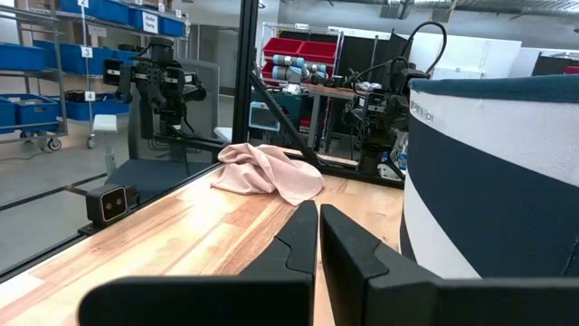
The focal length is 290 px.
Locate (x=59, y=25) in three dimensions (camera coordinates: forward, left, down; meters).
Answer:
(3.201, 2.550, -1.522)

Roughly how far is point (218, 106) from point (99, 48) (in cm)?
255.6

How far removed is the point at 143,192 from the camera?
1.29 metres

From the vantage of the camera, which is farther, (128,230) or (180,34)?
(180,34)

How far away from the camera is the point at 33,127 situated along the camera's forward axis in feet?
9.62

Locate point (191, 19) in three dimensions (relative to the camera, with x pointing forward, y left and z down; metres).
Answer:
(4.810, 1.632, -2.383)

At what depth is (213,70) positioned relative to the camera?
1.67 meters

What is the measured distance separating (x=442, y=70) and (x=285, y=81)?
3411 millimetres

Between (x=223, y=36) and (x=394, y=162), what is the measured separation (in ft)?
15.44

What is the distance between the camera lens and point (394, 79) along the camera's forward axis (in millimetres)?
625

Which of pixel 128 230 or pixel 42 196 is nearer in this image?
pixel 128 230

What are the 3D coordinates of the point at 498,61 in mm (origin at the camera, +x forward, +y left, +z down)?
(4557, -3287, -1612)

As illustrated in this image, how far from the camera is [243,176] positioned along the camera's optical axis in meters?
0.62

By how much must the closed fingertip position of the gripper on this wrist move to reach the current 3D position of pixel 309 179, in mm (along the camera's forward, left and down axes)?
(538, -33, 17)

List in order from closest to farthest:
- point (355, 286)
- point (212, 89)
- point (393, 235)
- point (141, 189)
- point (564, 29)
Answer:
point (355, 286) → point (393, 235) → point (141, 189) → point (212, 89) → point (564, 29)

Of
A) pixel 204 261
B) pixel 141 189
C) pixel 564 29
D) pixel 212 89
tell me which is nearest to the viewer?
pixel 204 261

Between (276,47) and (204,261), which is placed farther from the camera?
(276,47)

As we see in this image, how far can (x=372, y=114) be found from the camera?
58.7 centimetres

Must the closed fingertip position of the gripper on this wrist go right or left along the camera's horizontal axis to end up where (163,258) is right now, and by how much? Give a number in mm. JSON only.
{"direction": "left", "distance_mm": 176}

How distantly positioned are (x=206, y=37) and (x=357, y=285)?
5404mm

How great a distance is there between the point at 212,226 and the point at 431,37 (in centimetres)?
546.2

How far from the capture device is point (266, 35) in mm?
4983

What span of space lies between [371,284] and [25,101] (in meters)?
4.11

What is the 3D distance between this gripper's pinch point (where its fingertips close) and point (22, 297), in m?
0.36

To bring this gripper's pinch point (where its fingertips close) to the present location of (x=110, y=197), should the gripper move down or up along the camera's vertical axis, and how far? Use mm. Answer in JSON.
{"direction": "down", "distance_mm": 31}

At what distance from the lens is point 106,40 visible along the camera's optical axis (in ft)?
12.48

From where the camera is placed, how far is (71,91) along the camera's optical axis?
3.40 meters
